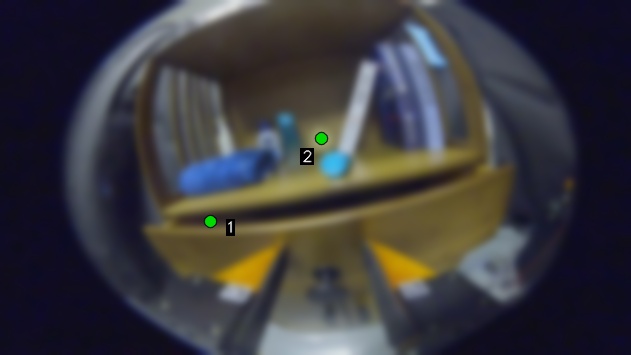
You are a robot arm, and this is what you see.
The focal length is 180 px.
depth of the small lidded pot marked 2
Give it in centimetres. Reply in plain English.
About 40.7 centimetres from the camera.
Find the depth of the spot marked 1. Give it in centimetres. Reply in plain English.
About 22.6 centimetres.
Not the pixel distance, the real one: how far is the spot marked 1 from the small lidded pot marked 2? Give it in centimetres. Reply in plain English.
Approximately 31.0 centimetres.
